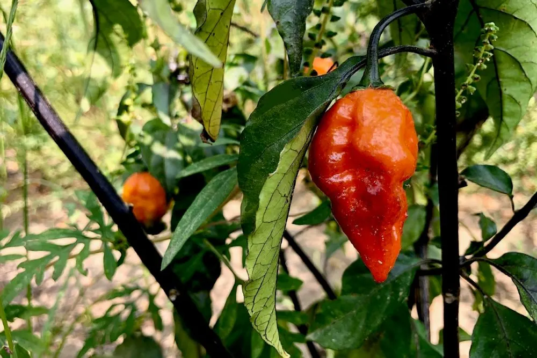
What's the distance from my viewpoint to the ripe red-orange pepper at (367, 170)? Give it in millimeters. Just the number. 205
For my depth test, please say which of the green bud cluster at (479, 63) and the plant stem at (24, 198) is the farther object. plant stem
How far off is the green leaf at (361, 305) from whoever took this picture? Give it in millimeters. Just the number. 299
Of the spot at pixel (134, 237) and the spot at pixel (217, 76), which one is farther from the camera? spot at pixel (134, 237)
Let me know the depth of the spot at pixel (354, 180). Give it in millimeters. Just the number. 206
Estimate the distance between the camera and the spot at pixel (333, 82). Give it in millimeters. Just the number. 207
